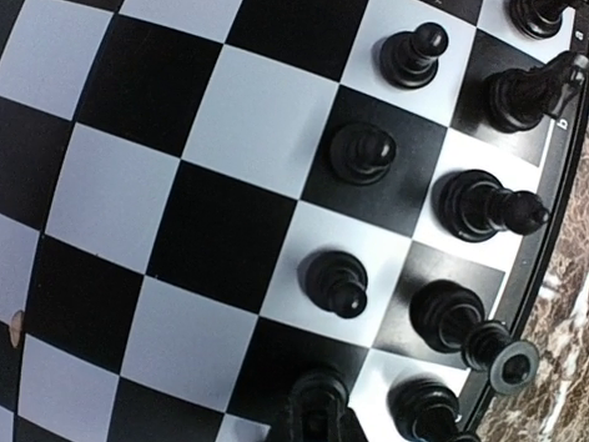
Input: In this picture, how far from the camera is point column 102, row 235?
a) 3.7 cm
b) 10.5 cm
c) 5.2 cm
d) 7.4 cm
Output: b)
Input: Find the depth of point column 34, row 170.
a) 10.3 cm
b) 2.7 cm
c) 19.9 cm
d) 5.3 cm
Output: a)
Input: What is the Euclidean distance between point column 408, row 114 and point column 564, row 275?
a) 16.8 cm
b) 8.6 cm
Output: b)
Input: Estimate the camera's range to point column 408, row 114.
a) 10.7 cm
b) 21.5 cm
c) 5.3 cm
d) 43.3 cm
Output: a)
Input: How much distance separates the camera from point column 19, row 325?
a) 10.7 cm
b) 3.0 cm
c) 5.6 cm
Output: a)
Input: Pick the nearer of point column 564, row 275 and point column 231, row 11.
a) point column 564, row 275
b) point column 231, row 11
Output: b)
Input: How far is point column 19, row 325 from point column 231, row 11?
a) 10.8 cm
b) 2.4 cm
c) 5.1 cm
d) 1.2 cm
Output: a)
